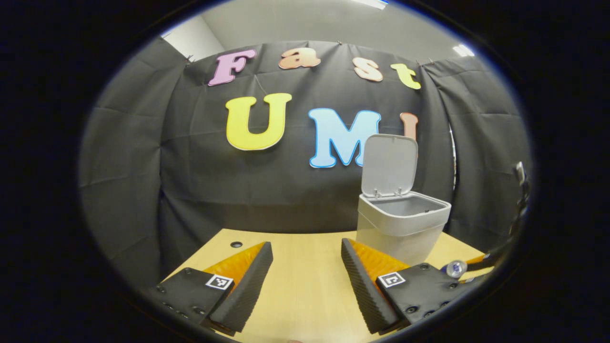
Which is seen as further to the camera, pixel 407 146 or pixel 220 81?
pixel 220 81

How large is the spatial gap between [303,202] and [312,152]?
27.5cm

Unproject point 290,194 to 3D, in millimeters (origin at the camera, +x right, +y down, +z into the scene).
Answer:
(-60, 98, 725)

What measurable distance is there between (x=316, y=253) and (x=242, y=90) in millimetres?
983

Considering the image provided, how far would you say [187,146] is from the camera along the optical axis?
25.87 inches

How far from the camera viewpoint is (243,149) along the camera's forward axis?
68.6 centimetres

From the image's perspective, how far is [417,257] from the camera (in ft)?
0.78

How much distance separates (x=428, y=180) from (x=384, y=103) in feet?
1.98

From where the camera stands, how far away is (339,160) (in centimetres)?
71.3

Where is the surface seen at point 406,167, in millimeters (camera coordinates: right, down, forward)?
(360, -34, 444)

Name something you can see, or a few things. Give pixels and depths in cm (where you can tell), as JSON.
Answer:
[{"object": "desktop", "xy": [295, 290], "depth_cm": 33.2}, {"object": "can", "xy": [453, 268]}]

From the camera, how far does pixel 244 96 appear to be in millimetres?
664

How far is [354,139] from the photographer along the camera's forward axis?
69.0cm

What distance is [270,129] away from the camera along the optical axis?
68.6cm

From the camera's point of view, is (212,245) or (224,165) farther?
(224,165)

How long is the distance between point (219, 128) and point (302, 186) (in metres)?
0.54

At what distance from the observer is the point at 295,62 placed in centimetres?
66.3
